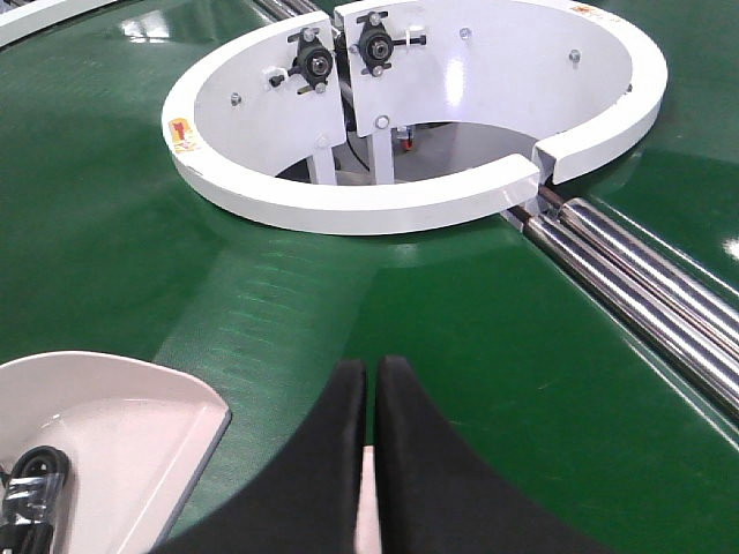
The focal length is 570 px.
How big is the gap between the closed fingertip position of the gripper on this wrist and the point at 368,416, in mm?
6

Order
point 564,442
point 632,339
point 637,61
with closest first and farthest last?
point 564,442, point 632,339, point 637,61

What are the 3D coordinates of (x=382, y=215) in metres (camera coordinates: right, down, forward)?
(0.011, -0.042, 0.542)

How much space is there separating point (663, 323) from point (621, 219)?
0.445 ft

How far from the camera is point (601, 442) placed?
384 millimetres

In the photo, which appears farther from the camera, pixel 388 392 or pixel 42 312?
pixel 42 312

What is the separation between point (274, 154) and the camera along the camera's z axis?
0.958 meters

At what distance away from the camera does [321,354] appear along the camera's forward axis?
46.0 cm

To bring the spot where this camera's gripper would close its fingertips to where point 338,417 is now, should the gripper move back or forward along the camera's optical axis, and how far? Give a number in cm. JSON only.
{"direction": "back", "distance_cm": 2.8}

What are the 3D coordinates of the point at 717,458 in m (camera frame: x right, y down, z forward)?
(0.221, 0.127, 0.368)

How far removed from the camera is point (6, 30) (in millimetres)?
1076

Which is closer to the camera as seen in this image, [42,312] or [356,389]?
[356,389]

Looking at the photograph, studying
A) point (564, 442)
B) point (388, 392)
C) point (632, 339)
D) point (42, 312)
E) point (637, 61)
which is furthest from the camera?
point (637, 61)

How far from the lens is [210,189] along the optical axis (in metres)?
0.608

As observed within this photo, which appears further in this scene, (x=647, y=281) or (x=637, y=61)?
(x=637, y=61)

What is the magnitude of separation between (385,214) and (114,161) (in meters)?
0.391

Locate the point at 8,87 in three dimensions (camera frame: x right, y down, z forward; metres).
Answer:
(-0.590, -0.281, 0.936)

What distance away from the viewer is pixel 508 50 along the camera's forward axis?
956mm

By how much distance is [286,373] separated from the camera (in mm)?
450

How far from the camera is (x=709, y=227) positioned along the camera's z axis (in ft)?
1.760

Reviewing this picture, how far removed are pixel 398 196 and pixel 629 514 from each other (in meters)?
0.318

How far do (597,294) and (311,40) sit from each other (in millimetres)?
649

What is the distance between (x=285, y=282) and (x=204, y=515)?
21.4 centimetres

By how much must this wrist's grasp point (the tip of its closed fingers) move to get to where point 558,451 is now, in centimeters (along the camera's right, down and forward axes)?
(12.4, 9.8, 26.2)

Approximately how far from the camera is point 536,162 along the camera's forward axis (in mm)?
587

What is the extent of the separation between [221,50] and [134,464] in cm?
64.8

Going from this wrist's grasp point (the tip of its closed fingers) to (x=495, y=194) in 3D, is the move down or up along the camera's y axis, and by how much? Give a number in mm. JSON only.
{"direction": "up", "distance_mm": 93}
